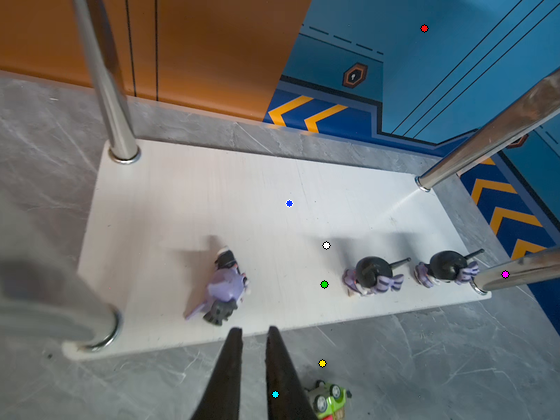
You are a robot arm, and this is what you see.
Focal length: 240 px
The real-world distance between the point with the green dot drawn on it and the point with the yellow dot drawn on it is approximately 3.9 inches.
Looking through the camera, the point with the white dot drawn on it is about 11.4 inches away.
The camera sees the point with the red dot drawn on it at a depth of 15.8 inches.
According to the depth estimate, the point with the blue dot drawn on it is 11.6 inches from the camera.
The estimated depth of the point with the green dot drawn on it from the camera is 10.4 inches.
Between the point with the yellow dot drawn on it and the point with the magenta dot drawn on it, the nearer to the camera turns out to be the point with the yellow dot drawn on it.
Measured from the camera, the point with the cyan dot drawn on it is 2.6 inches away.
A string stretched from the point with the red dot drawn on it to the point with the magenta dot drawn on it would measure 14.2 inches.
